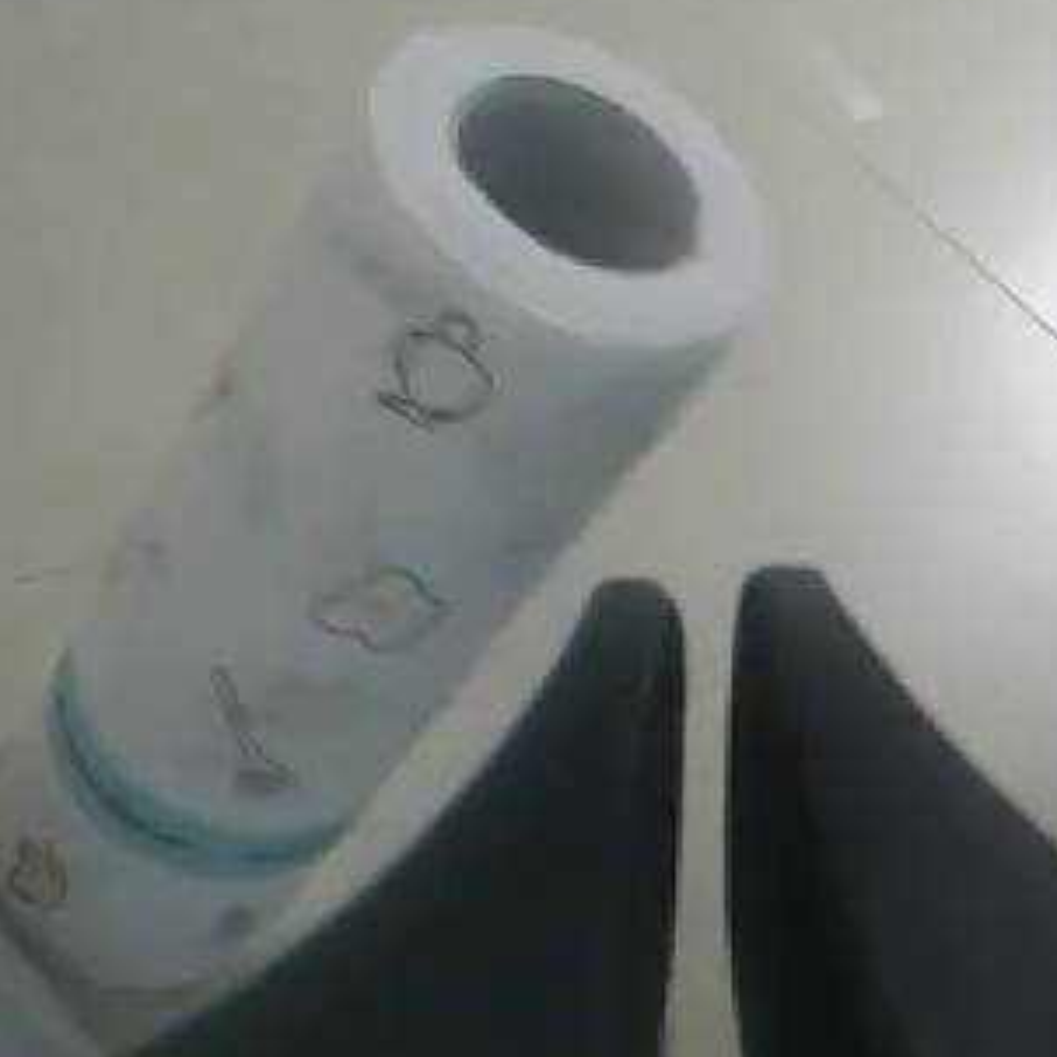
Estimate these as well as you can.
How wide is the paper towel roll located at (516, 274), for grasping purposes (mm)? Around 69 millimetres.
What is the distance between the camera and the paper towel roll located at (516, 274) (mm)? Around 275 millimetres.
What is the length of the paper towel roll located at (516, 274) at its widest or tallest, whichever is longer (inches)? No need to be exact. Around 8 inches.
